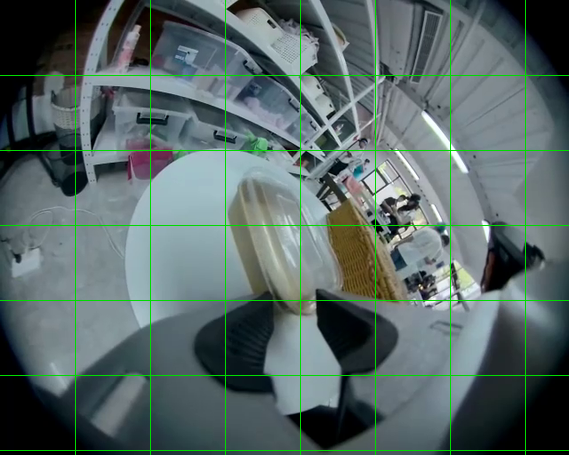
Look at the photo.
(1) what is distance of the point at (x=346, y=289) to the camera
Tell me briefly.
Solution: Around 0.21 meters.
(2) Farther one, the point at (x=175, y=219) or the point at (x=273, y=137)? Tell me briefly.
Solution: Farther: the point at (x=273, y=137)
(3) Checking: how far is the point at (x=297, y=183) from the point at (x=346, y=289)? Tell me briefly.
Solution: About 0.32 meters, straight-line.
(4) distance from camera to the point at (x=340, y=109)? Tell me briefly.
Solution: Maybe 1.23 meters.
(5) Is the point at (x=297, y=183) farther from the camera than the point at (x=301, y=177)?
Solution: no
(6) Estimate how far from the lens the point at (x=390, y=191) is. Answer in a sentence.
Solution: I'd say 4.35 meters.
